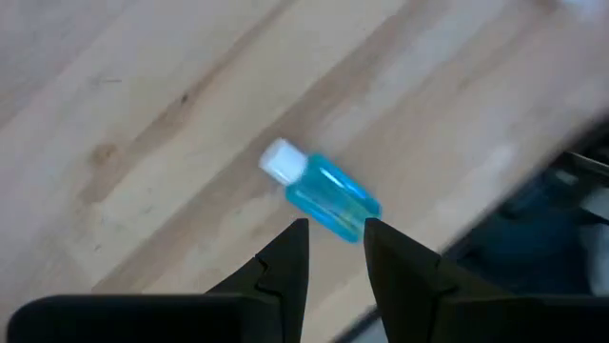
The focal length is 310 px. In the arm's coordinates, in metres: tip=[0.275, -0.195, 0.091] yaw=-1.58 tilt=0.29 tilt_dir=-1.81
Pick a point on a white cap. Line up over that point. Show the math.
White cap: pixel (282, 162)
Going straight down, the gripper lands at: (282, 150)
Error right in the picture ~ -0.001 m
Error up in the picture ~ -0.007 m
Picture right, in the arm's axes = (cos(yaw), sin(yaw)) = (cos(-1.58), sin(-1.58)) = (-0.009, -1.000)
Picture up, in the arm's axes = (-sin(yaw), cos(yaw)) = (1.000, -0.009)
Move = error right * picture right + error up * picture up = -0.001 * (-0.009, -1.000) + (-0.007) * (1.000, -0.009) = (-0.007, 0.001) m
Goal = tip + move = (0.275, -0.195) + (-0.007, 0.001) = (0.268, -0.194) m
Length of the move = sqrt((-0.007)**2 + 0.001**2) = 0.007 m
Already lined up (within 0.02 m)? 0.007 < 0.02, so yes
